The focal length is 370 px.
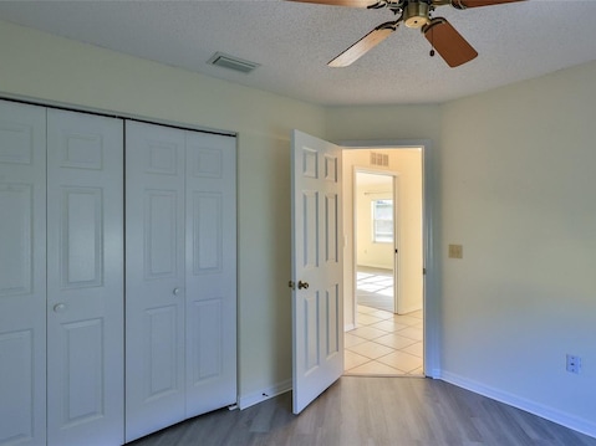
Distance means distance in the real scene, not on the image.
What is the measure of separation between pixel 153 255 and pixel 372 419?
1.83 metres

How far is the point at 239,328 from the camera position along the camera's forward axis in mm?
2740

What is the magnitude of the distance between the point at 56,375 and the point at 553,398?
3095 millimetres

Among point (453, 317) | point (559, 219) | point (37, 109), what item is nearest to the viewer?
point (37, 109)

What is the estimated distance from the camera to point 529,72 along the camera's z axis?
2.41 meters

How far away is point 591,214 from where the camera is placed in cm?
225

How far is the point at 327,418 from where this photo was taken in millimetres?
2546

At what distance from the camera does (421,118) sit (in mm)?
3133

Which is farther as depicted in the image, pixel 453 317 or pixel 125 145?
pixel 453 317

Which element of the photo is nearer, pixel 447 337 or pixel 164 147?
pixel 164 147

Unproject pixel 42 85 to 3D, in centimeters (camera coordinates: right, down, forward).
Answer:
(-134, -73, 203)

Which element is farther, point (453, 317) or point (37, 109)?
point (453, 317)

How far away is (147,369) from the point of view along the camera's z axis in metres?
2.38

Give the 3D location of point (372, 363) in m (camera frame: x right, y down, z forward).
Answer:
(0.72, 1.34, 3.48)

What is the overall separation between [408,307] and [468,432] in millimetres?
2969

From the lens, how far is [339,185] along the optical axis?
10.4 ft

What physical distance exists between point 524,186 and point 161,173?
2529 millimetres

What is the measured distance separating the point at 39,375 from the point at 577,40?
3.42 m

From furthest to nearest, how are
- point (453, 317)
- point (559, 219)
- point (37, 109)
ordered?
point (453, 317) → point (559, 219) → point (37, 109)

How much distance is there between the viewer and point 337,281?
10.3 feet

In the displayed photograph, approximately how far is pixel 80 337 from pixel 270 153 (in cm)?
173

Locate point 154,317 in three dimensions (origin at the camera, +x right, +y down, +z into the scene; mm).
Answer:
(-906, 604, 2416)

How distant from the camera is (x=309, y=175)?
276 cm
